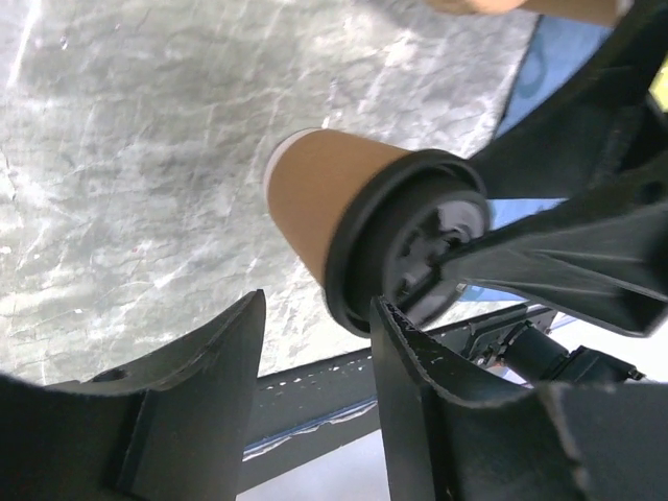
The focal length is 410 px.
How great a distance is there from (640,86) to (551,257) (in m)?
0.078

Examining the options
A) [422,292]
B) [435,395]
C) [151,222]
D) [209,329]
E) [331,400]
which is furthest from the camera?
[331,400]

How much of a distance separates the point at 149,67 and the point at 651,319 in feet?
0.728

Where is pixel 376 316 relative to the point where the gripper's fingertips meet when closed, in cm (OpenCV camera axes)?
(2.0, 0.2, -2.0)

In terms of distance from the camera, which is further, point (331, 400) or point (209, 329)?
point (331, 400)

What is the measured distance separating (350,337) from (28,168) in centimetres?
25.1

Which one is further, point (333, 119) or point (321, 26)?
point (333, 119)

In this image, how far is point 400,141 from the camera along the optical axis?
27.1 cm

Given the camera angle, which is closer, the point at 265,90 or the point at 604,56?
the point at 604,56

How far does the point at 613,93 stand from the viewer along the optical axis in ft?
0.532

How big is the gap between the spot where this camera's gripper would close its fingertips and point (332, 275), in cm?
1.3

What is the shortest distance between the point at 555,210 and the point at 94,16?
0.185 metres

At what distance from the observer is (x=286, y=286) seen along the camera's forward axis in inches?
10.87

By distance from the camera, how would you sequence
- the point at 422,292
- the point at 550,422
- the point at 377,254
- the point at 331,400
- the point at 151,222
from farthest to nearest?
the point at 331,400
the point at 151,222
the point at 422,292
the point at 377,254
the point at 550,422

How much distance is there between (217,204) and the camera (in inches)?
8.61

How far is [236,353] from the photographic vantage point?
0.351ft

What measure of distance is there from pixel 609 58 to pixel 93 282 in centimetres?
24.7

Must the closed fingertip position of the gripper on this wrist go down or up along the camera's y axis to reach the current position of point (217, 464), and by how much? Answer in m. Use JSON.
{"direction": "down", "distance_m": 0.030}

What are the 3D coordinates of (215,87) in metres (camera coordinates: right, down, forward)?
(-0.055, -0.078, 0.190)

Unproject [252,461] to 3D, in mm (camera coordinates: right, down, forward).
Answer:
(-67, 175, 339)

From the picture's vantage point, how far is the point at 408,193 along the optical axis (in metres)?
0.159

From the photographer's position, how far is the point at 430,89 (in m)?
0.265

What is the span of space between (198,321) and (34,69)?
0.494 ft

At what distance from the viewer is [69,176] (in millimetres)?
174

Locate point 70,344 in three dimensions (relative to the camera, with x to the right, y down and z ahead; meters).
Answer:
(-0.136, 0.048, 0.210)

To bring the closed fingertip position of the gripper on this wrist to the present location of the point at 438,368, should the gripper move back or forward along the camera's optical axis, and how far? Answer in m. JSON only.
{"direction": "back", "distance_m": 0.068}

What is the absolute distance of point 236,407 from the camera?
0.356 ft
